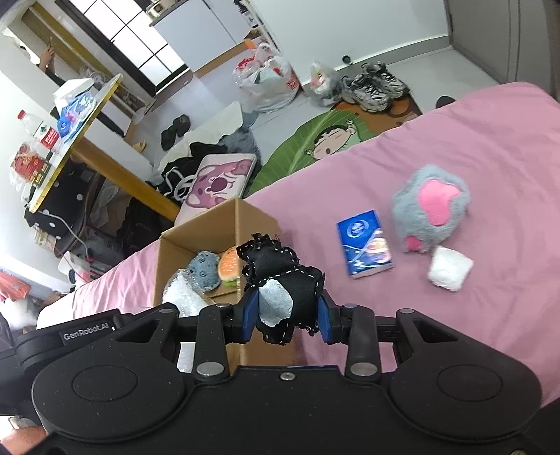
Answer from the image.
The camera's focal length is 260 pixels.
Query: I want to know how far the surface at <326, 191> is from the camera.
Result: The depth is 14.3 inches.
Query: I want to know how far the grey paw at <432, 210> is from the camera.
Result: The depth is 8.9 inches.
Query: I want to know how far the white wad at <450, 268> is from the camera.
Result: The depth is 8.7 inches.
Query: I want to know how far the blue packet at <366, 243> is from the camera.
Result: The depth is 11.3 inches.
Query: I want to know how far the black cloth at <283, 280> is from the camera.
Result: The depth is 5.0 inches.
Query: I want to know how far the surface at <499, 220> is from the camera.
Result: The depth is 9.0 inches.
